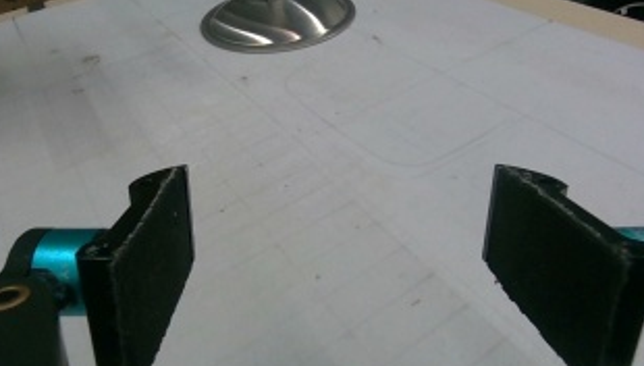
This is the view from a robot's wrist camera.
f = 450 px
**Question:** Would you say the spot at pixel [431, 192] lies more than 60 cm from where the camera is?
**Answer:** Nope.

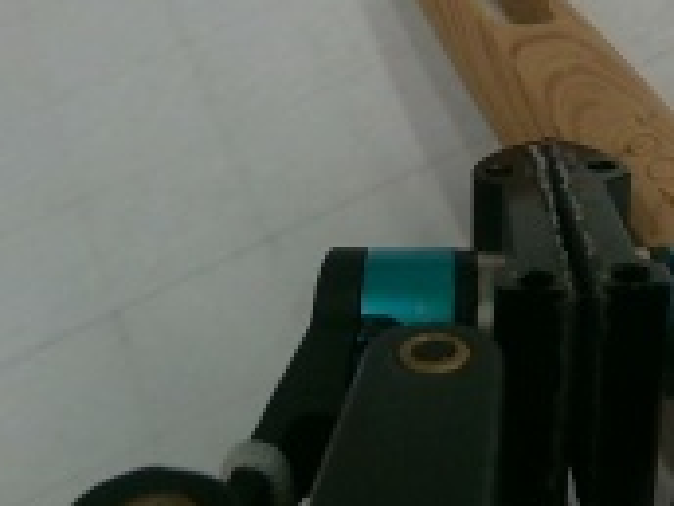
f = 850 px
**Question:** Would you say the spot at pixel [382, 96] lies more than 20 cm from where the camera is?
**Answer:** Nope.

